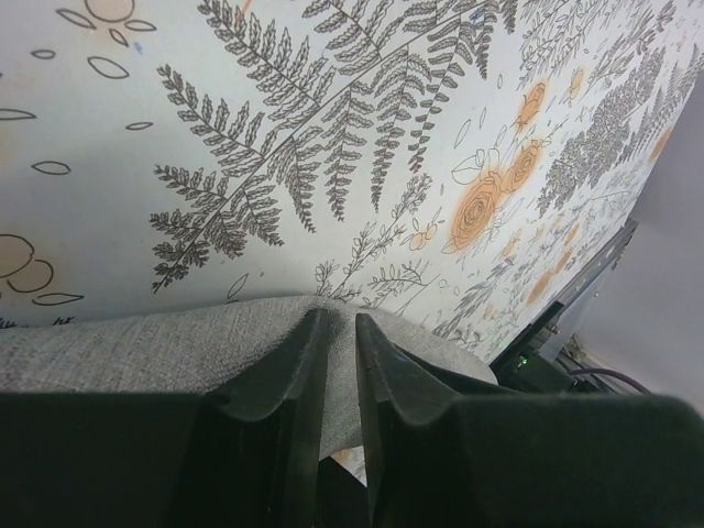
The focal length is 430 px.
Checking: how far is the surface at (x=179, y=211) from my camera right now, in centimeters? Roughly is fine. Roughly 10 cm.
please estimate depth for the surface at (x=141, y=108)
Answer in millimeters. Roughly 87 mm.
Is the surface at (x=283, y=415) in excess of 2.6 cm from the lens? Yes.
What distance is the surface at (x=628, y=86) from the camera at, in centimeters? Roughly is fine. Roughly 28 cm.
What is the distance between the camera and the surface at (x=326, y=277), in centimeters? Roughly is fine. Roughly 16 cm.
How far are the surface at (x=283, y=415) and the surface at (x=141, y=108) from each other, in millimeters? Roughly 68 mm.
